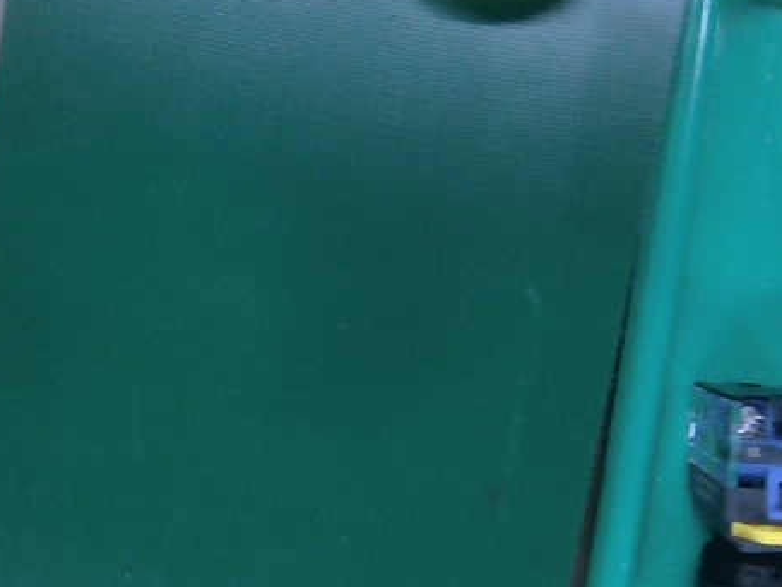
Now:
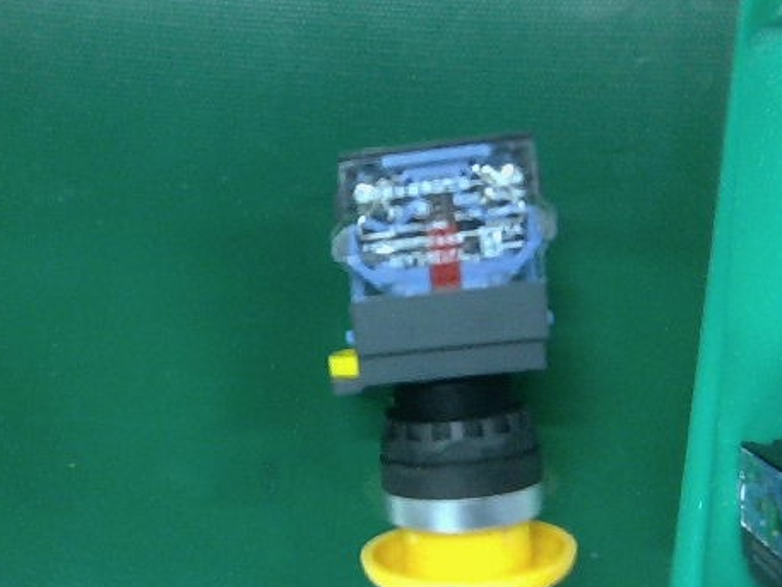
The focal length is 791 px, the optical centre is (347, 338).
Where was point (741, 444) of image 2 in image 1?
[694, 383]
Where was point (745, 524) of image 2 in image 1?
[691, 460]
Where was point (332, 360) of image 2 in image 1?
moved
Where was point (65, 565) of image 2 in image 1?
[60, 369]
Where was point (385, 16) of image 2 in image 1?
out of view
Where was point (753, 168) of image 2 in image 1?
[726, 129]
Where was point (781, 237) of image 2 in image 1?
[746, 194]
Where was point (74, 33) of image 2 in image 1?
out of view
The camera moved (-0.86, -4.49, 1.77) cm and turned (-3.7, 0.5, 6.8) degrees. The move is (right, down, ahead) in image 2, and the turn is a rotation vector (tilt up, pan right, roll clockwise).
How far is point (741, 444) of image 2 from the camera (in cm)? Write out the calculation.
Match in image 1: (694, 383)
Lens distortion: small
Corrected for the turn = (694, 383) rotated by (3.7, -0.5, -6.8) degrees = (686, 291)
Shift in y = 291 - 444 = -153 px
Pixels from centre = 291 - 338 = -47 px
Depth = (focal length · move down - pixels from centre · move ahead) / shift = (791 · (-4.49) - (-47) · 1.77) / (-153) = (-3551.59 - (-83.19)) / (-153) = -3468.4 / (-153) = 22.7 cm
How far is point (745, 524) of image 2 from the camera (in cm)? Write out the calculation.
Match in image 1: (691, 460)
Lens distortion: small
Corrected for the turn = (691, 460) rotated by (3.7, -0.5, -6.8) degrees = (690, 367)
Shift in y = 367 - 524 = -157 px
Pixels from centre = 367 - 338 = 29 px
Depth = (focal length · move down - pixels from centre · move ahead) / shift = (791 · (-4.49) - 29 · 1.77) / (-157) = (-3551.59 - 51.33) / (-157) = -3602.92 / (-157) = 22.9 cm
